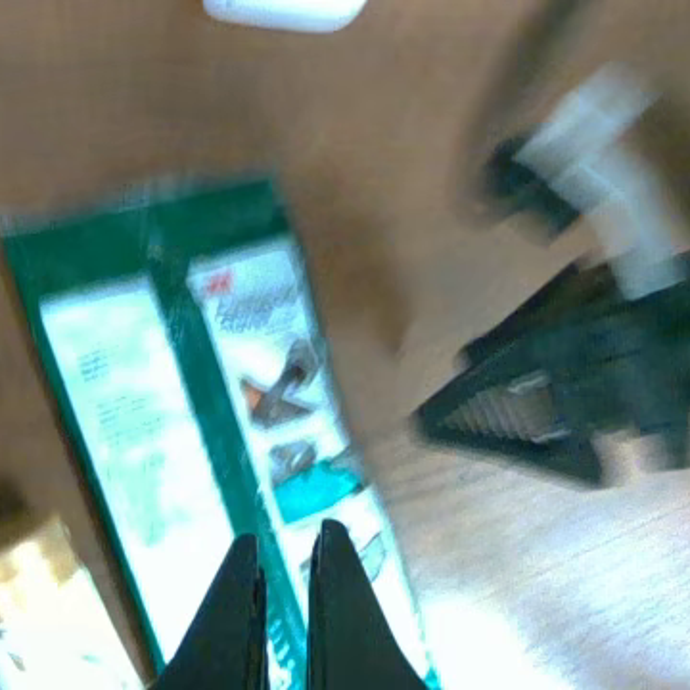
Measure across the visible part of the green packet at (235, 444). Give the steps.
True size ≈ 12.5 cm
Edge pixels: (94, 491), (338, 411)
Size in pixels = √((338 - 94)² + (491 - 411)²) = 257 px
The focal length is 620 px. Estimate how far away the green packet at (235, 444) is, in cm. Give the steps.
Depth = focal length · true size / size in pixels = 620 · 12.5 / 257 = 30.2 cm
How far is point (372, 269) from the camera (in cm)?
35.5
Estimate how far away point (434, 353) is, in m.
0.365
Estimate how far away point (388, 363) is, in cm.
35.4
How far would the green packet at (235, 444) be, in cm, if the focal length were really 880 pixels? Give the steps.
Depth = focal length · true size / size in pixels = 880 · 12.5 / 257 = 42.8 cm
